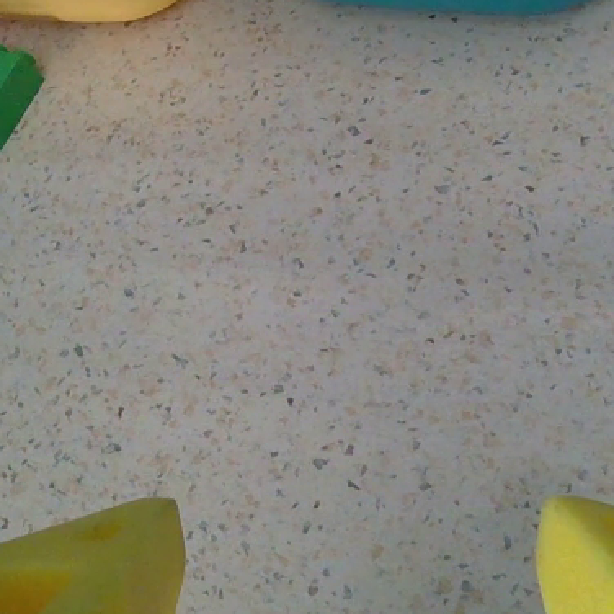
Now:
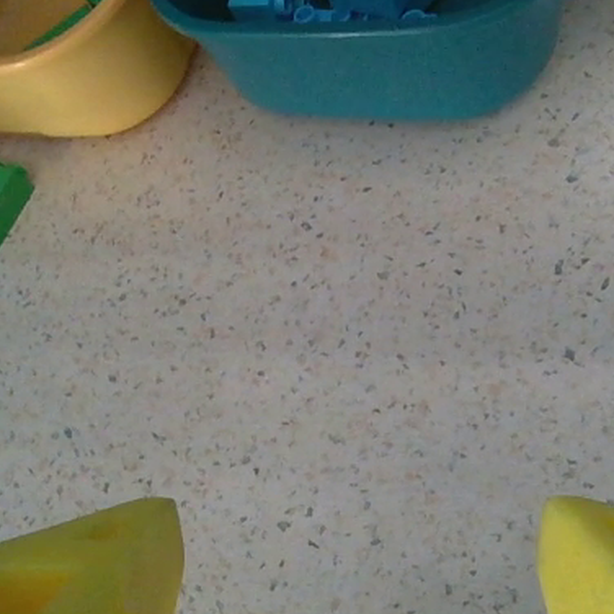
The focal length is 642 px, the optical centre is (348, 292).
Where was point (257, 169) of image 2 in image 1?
[297, 64]
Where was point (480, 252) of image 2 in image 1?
[557, 166]
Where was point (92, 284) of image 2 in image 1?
[107, 188]
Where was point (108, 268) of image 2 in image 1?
[126, 171]
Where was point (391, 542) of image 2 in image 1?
[442, 488]
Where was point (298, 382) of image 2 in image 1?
[339, 305]
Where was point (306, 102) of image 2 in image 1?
out of view
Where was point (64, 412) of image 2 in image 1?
[74, 328]
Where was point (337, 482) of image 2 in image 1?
[382, 418]
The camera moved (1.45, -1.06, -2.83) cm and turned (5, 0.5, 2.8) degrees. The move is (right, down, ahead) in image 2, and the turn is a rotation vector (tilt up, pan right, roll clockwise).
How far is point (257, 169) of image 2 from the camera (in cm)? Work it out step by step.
Same point in image 1: (297, 64)
Lens distortion: small
With the camera's turn undone = (297, 64) rotated by (-5, -0.5, -2.8) degrees = (283, 128)
Shift in y = 128 - 169 = -41 px
Pixels from centre = 128 - 292 = -164 px
Depth = (focal length * move down - pixels from centre * move ahead) / shift = (642 * (-1.06) - (-164) * (-2.83)) / (-41) = (-680.52 - 464.12) / (-41) = -1144.64 / (-41) = 27.9 cm
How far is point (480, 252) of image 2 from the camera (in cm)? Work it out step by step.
Same point in image 1: (557, 166)
Lens distortion: small
With the camera's turn undone = (557, 166) rotated by (-5, -0.5, -2.8) degrees = (543, 214)
Shift in x = 543 - 480 = 63 px
Pixels from centre = 543 - 348 = 195 px
Depth = (focal length * move right - pixels from centre * move ahead) / shift = (642 * 1.45 - 195 * (-2.83)) / 63 = (930.9 - (-551.85)) / 63 = 1482.75 / 63 = 23.5 cm
